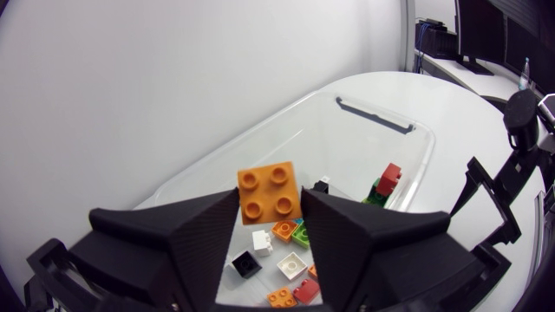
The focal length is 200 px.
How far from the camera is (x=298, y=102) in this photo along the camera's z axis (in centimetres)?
26.5

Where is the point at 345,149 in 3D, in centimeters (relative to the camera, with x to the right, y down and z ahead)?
(12.4, 1.3, 30.3)

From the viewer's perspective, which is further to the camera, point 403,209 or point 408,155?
point 408,155

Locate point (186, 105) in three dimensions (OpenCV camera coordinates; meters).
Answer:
(-0.194, -0.084, 0.424)

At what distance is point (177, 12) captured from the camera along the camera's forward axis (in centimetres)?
31.8

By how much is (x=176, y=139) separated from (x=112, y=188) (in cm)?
21.3

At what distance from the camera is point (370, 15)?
2.495ft

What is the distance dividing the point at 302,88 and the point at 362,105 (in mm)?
424

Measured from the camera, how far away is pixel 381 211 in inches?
2.20

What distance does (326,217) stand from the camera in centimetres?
6.9

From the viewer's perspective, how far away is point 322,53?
0.645 metres

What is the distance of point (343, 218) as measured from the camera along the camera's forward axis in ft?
0.181

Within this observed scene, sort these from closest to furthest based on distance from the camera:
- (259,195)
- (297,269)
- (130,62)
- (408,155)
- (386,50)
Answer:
(259,195) → (408,155) → (297,269) → (130,62) → (386,50)

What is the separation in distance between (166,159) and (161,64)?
228 mm

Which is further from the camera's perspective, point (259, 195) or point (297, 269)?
point (297, 269)

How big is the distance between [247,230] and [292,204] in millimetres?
211

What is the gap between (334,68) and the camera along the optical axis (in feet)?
2.365

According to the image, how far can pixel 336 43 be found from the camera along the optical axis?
676mm

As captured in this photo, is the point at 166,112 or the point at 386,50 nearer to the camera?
the point at 166,112

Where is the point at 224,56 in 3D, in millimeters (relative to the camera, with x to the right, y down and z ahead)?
(-110, -205, 437)

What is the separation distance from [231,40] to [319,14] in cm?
35.7

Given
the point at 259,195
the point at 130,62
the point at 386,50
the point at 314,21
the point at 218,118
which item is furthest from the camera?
the point at 386,50

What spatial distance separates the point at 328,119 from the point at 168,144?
0.361m
